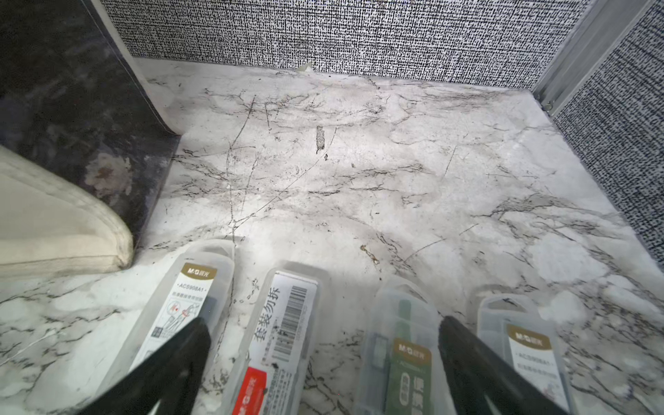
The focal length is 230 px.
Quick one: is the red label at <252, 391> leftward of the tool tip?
Yes
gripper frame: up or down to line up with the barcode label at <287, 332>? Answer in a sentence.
Shift down.
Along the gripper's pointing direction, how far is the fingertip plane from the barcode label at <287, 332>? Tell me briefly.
Around 0.030m forward.
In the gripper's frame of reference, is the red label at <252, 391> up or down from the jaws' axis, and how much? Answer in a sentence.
Move 0.051m down.
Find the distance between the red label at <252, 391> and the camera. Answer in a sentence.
It's about 0.124m away.
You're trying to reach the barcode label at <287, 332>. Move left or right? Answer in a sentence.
It's left for the barcode label at <287, 332>.
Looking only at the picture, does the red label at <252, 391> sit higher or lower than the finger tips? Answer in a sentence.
The red label at <252, 391> is lower in the picture.
